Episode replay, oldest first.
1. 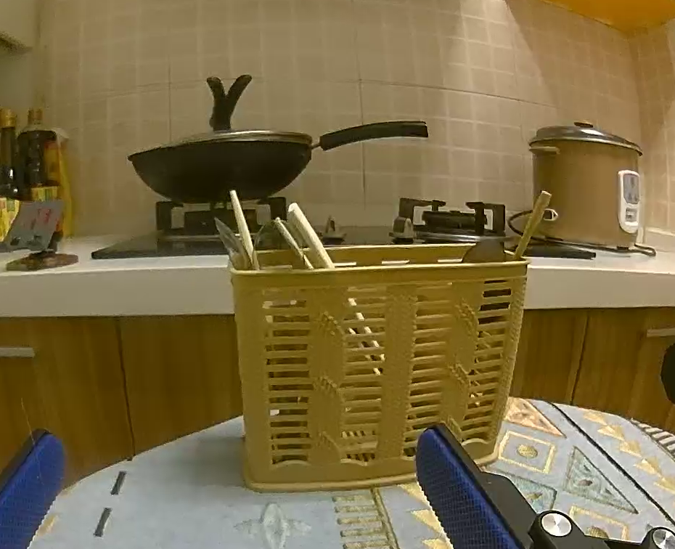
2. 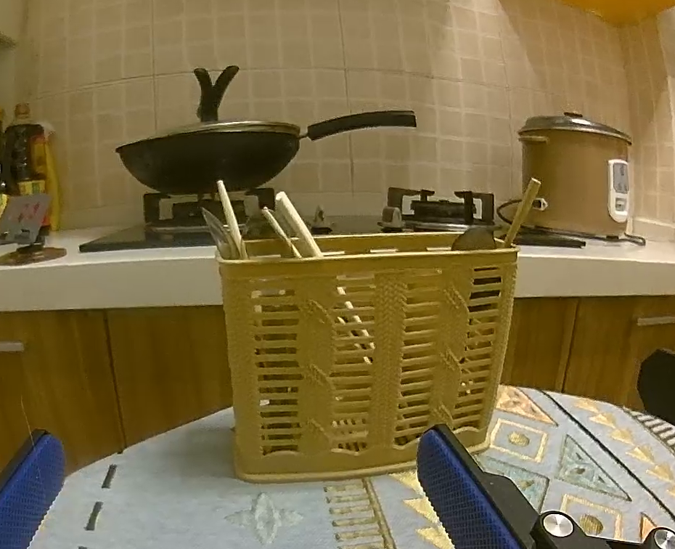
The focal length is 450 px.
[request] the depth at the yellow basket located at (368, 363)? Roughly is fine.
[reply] 258 millimetres
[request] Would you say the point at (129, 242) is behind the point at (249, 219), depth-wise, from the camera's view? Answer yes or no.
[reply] no
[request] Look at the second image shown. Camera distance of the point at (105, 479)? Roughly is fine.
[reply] 248 millimetres
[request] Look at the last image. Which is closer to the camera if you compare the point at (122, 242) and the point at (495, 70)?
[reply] the point at (122, 242)
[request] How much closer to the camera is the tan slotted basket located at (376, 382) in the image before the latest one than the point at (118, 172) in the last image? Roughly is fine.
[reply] 677 millimetres
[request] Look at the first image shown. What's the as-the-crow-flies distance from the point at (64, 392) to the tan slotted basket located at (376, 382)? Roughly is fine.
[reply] 394 millimetres
